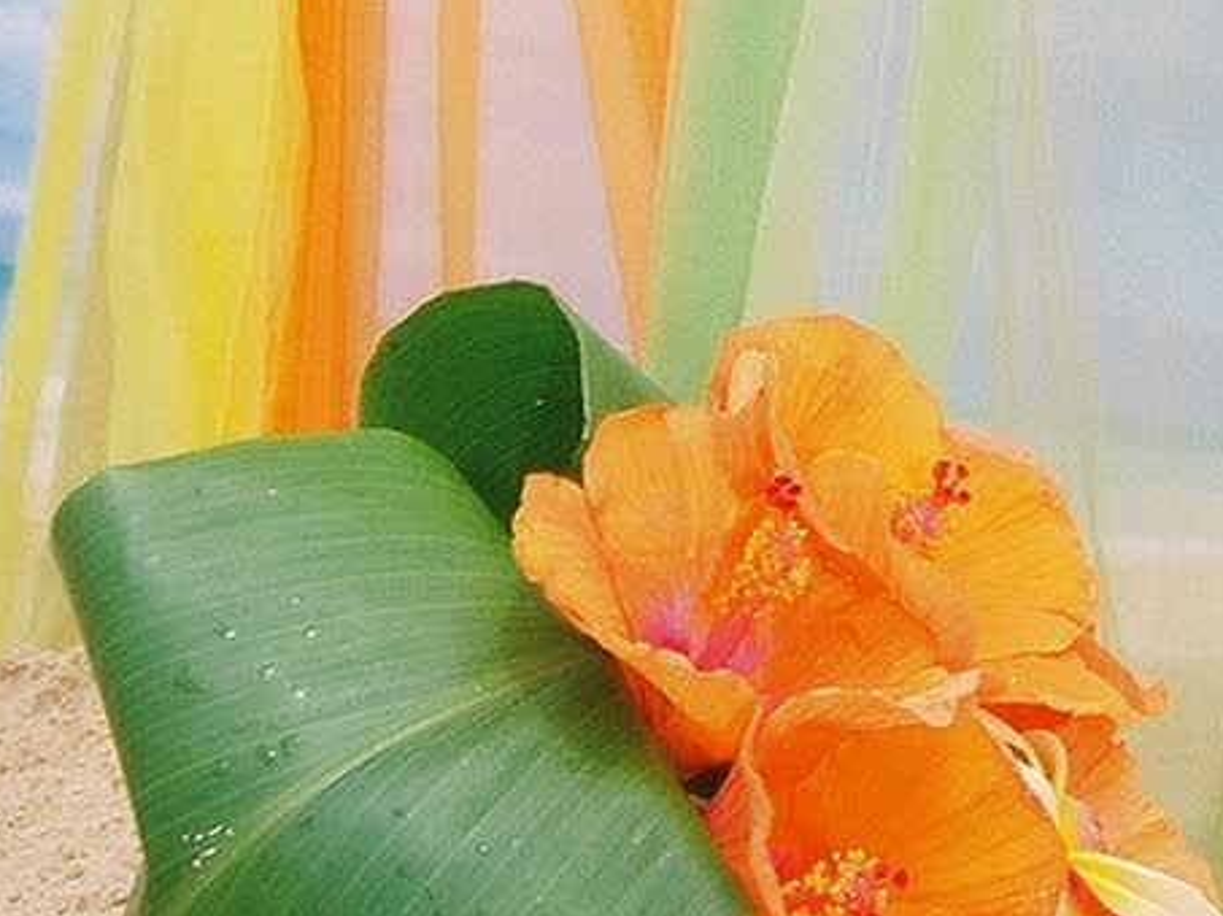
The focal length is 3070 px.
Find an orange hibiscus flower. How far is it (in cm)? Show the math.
Pixel: (816, 549)
Edges: (525, 501), (1092, 593)
Span in the image = sqrt((1092 - 525)**2 + (593 - 501)**2) = 574 px
Actual span ~ 11.3 cm
Depth = focal length * actual span / span in the image = 3070 * 11.3 / 574 = 60.4 cm
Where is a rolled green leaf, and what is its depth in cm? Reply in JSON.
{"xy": [371, 833], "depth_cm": 54.1}
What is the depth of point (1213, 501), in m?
0.830
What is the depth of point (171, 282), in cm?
113.6
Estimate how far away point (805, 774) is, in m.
0.580
